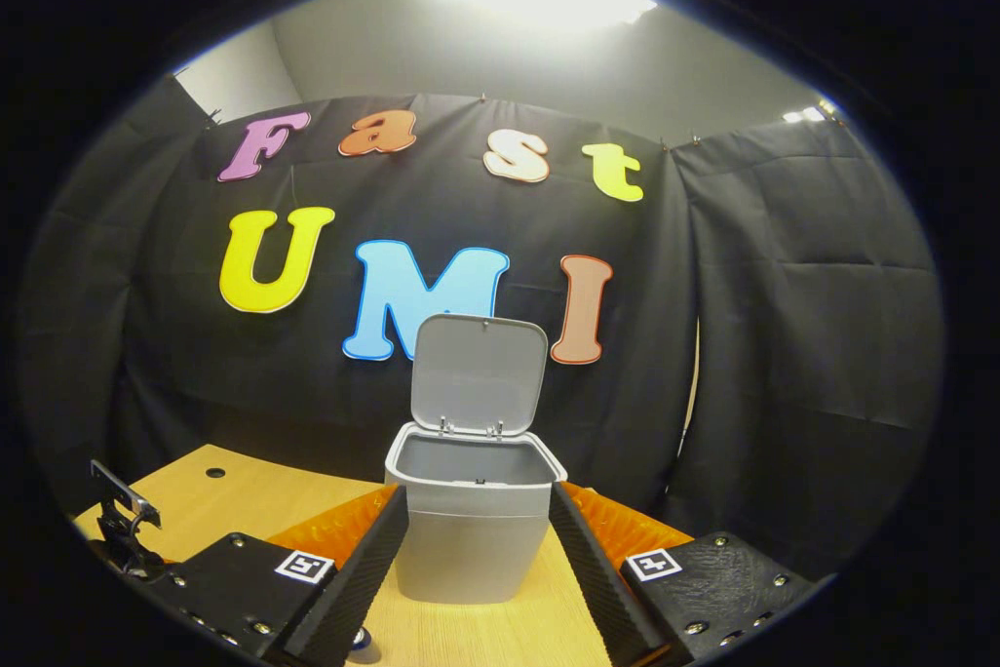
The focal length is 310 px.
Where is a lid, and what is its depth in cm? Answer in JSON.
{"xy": [478, 373], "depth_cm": 43.5}
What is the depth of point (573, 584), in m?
0.347
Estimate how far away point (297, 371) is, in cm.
62.3
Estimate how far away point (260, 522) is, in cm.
38.2
